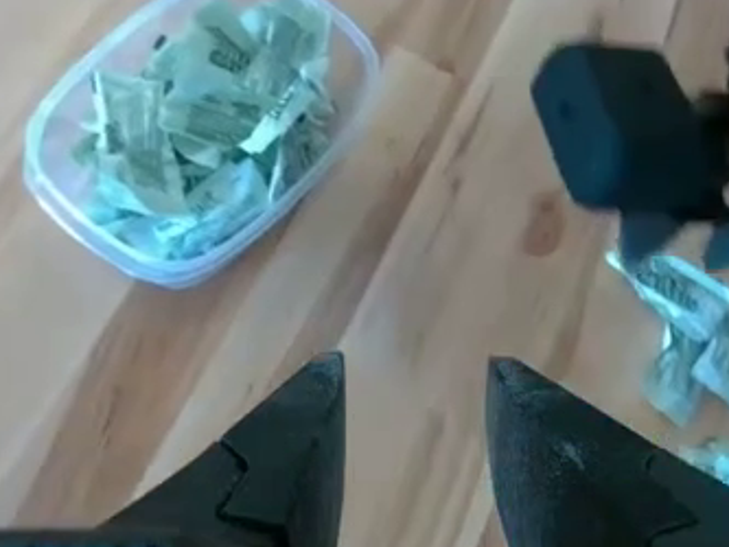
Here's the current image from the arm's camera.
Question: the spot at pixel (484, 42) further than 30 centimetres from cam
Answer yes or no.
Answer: yes

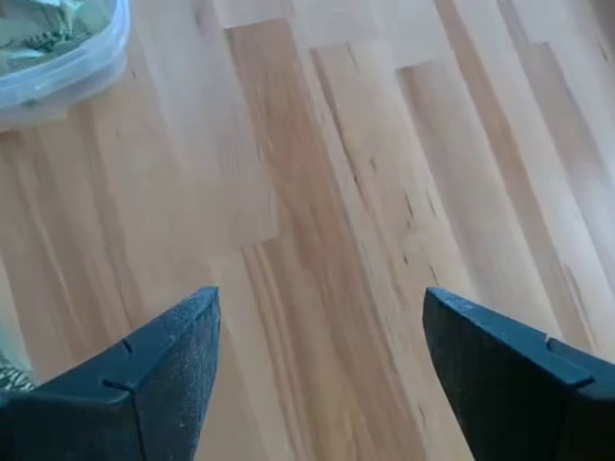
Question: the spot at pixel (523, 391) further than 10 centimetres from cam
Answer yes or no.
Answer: no

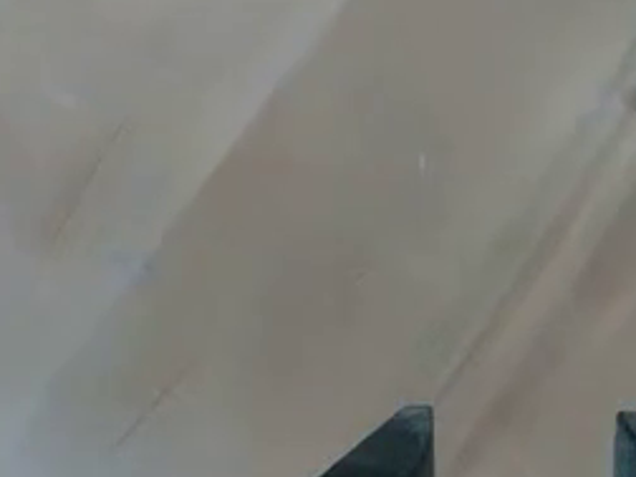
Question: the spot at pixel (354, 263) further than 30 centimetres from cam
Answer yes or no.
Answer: no

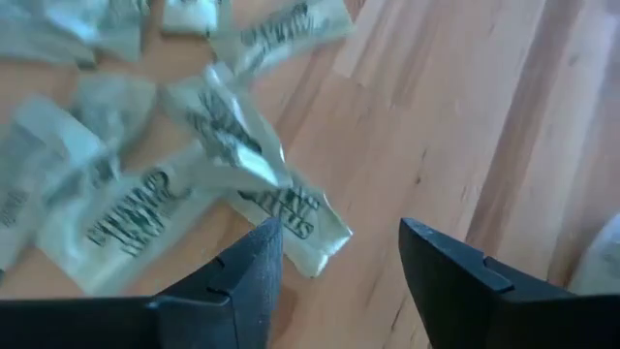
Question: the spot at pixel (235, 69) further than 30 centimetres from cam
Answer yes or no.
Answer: no

